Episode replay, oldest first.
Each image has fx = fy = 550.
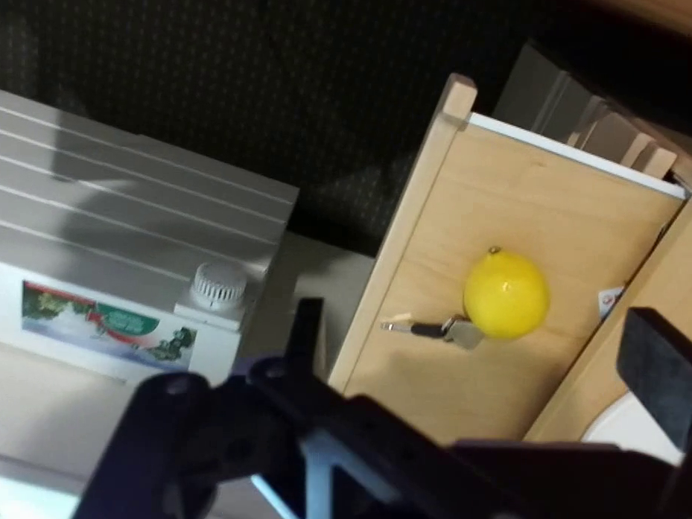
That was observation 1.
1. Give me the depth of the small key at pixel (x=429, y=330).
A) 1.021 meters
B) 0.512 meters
B
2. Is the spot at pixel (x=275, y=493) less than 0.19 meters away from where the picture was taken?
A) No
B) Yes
B
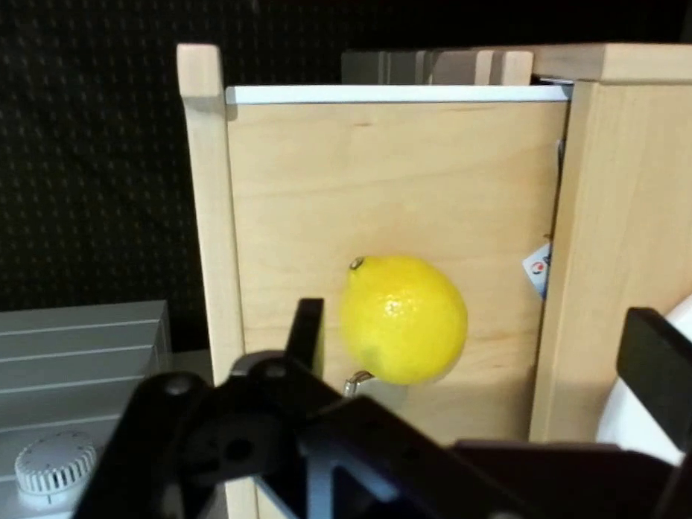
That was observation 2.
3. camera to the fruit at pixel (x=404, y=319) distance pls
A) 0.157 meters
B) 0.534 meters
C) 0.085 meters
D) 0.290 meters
D
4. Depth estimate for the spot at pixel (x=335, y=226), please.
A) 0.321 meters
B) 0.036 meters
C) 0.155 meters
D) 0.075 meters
A
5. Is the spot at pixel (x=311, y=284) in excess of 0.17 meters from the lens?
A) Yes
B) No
A
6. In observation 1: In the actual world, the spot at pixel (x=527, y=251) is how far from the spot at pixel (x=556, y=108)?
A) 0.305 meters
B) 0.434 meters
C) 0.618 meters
A
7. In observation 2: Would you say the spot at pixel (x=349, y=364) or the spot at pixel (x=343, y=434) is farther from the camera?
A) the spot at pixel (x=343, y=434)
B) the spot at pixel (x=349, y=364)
B
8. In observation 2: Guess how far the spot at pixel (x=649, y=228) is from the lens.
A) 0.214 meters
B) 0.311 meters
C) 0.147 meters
B
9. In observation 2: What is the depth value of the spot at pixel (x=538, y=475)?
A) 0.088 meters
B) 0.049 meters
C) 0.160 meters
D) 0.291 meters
A
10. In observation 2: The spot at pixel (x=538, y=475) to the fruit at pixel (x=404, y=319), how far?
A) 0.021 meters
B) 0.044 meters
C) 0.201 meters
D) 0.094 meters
C
